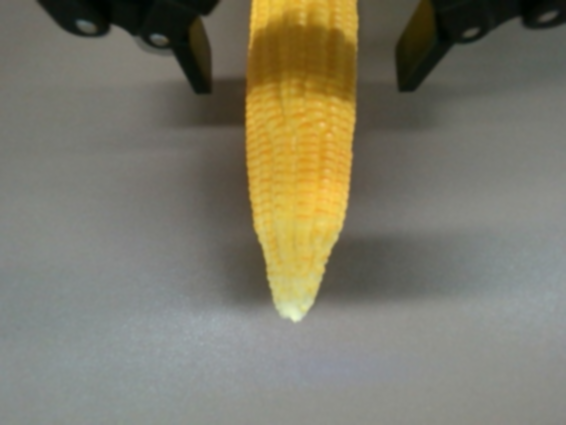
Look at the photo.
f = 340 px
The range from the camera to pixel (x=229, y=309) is 5.7 in.
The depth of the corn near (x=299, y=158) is 5.1 in.
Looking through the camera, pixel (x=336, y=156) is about 5.2 in away.
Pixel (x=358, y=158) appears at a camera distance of 6.5 in.
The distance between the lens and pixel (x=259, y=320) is 5.7 in.
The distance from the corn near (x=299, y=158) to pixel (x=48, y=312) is 4.7 in.
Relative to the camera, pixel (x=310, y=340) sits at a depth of 5.7 in.
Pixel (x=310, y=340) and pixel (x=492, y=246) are 3.8 in apart.
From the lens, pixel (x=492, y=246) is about 6.3 in away.
